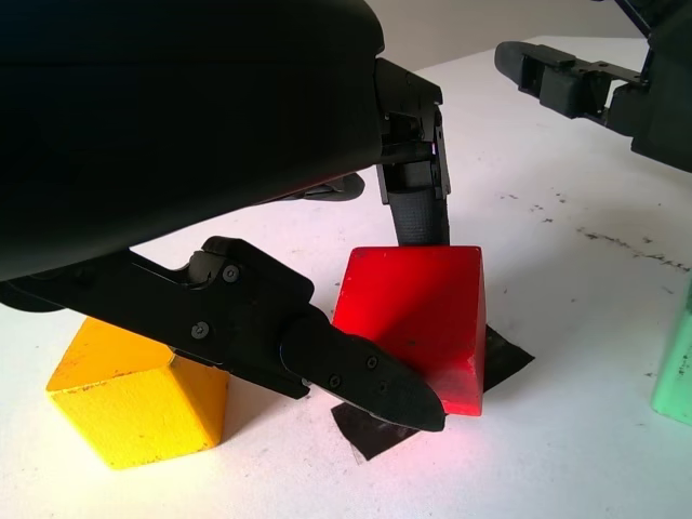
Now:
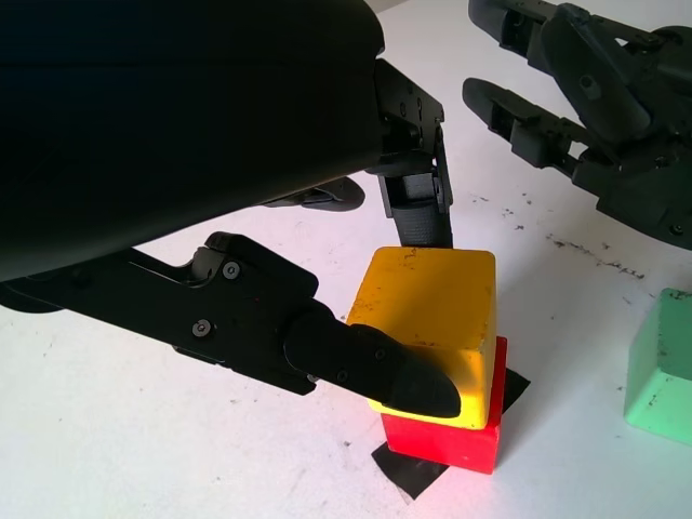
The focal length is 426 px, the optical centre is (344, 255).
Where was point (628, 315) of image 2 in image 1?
[668, 304]
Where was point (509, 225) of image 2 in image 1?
[537, 218]
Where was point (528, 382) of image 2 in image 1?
[531, 357]
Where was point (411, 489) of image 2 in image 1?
[366, 449]
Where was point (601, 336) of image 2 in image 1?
[631, 322]
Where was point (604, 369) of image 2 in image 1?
[631, 354]
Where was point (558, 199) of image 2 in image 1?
[595, 198]
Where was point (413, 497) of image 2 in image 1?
[367, 458]
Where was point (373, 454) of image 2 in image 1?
[333, 409]
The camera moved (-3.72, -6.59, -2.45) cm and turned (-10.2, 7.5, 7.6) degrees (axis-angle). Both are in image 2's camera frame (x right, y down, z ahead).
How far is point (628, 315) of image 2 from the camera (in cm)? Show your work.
Match in image 1: (668, 304)
Lens distortion: small
Corrected for the turn = (668, 304) rotated by (10.2, -7.5, -7.6) degrees = (587, 191)
Parallax in y = 191 - 315 = -124 px
Pixels from centre = 191 - 255 = -64 px
Depth = (focal length * move down - pixels from centre * move ahead) / parallax = (426 * (-6.59) - (-64) * (-2.45)) / (-124) = (-2807.34 - 156.8) / (-124) = -2964.14 / (-124) = 23.9 cm
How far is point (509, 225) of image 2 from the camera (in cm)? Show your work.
Match in image 1: (537, 218)
Lens distortion: small
Corrected for the turn = (537, 218) rotated by (10.2, -7.5, -7.6) degrees = (467, 122)
Parallax in y = 122 - 225 = -103 px
Pixels from centre = 122 - 255 = -133 px
Depth = (focal length * move down - pixels from centre * move ahead) / parallax = (426 * (-6.59) - (-133) * (-2.45)) / (-103) = (-2807.34 - 325.85) / (-103) = -3133.19 / (-103) = 30.4 cm
